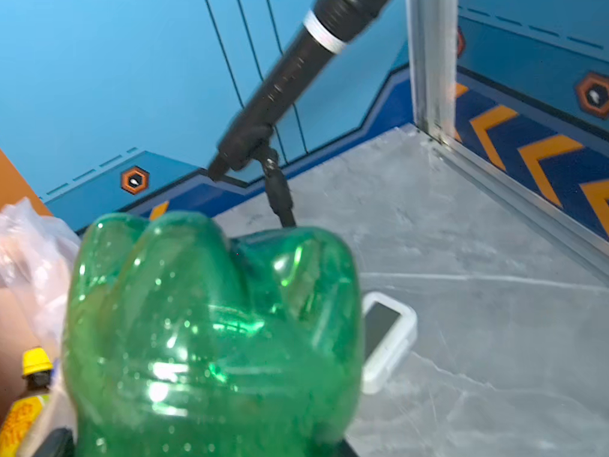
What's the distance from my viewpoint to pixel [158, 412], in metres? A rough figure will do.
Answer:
About 0.06 metres.
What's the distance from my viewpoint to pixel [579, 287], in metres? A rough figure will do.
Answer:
About 0.46 metres.
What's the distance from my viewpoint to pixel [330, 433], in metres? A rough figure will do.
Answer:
About 0.08 metres.
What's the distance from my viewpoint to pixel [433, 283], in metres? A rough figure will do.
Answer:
About 0.49 metres.
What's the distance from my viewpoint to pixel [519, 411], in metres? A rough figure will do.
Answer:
About 0.40 metres.
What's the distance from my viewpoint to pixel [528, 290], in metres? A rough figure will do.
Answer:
About 0.47 metres.
